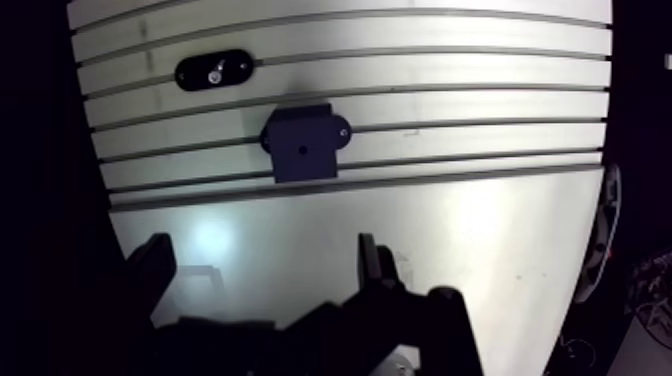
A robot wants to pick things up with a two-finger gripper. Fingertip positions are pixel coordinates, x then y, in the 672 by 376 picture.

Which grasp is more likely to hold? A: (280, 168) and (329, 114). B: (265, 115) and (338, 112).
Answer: B

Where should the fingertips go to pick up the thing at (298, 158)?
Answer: [[267, 145], [341, 138]]

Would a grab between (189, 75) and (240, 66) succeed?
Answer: No

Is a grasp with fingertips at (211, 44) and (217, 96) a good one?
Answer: Yes

